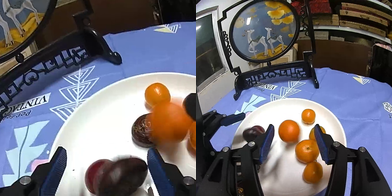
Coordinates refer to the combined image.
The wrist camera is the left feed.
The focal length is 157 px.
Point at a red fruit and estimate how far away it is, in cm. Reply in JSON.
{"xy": [93, 176], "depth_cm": 13.4}
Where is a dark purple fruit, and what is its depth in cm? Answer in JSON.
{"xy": [120, 180], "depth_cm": 11.4}
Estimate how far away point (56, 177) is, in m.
0.09
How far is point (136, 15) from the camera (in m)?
0.90
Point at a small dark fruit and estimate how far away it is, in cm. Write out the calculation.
Pixel: (141, 132)
Opposite edges: (139, 116), (144, 147)
Size in the image = sqrt((144 - 139)^2 + (147 - 116)^2) = 31 px
Actual size: about 3.7 cm
Distance = focal length * actual size / size in the image = 157 * 3.7 / 31 = 18.7 cm
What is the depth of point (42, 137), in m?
0.25
